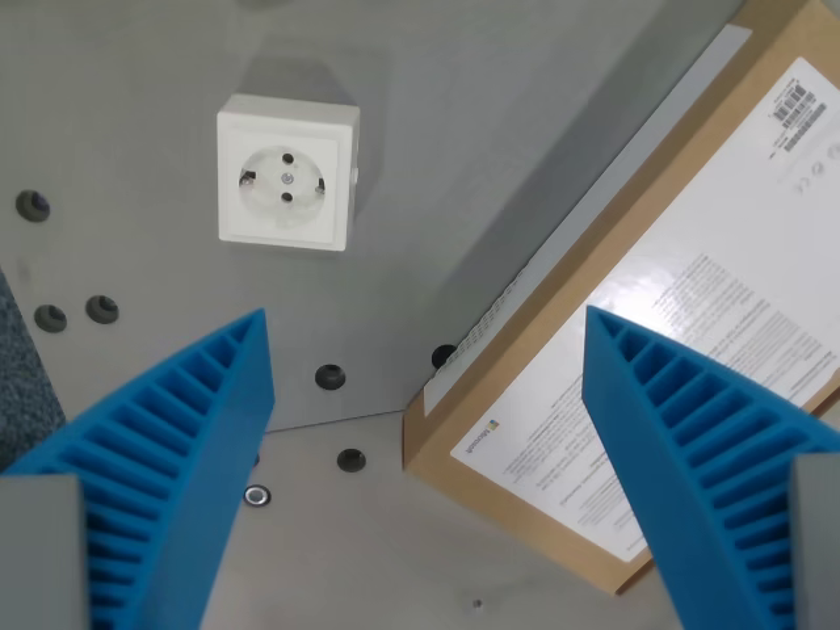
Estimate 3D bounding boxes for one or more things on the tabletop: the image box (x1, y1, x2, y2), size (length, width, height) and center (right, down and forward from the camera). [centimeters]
white power socket: [217, 93, 360, 251], [6.3, 6.3, 4.9], [-6.2, -7.2, 39.3] cm

